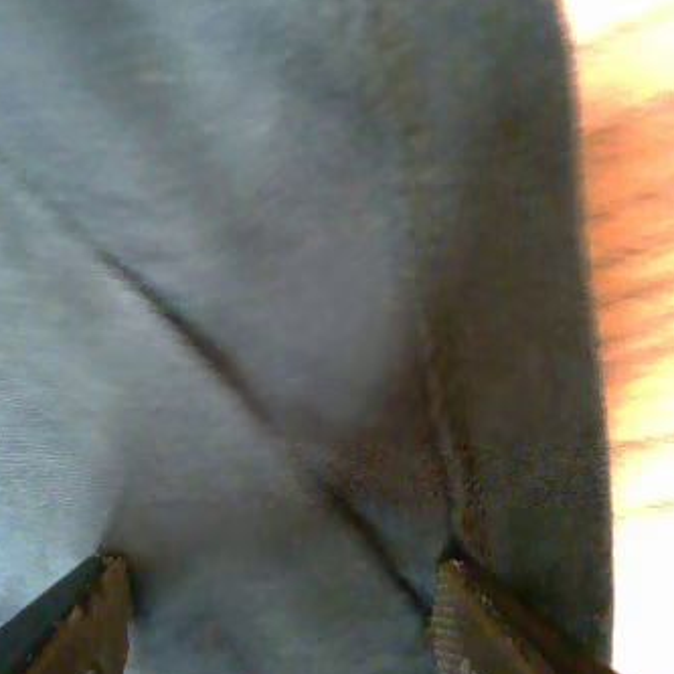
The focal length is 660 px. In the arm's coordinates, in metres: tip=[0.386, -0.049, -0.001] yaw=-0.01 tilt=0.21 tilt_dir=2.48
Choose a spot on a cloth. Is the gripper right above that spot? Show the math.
Cloth: pixel (112, 276)
Spot straight below the gripper: (281, 581)
Offset right in the image ≈ -0.024 m
Offset up in the image ≈ 0.045 m
Image right, in the arm's axes = (cos(yaw), sin(yaw)) = (cos(-0.01), sin(-0.01)) = (1.000, -0.010)
Image up, in the arm's axes = (-sin(yaw), cos(yaw)) = (0.010, 1.000)
Move = offset right × image right + offset up × image up = -0.024 × (1.000, -0.010) + 0.045 × (0.010, 1.000) = (-0.024, 0.045) m
Goal = tip + move = (0.386, -0.049) + (-0.024, 0.045) = (0.362, -0.004) m
Length of the move = √((-0.024)² + 0.045²) = 0.051 m
Lined up (within 0.02 m)? 0.051 ≥ 0.02, so no
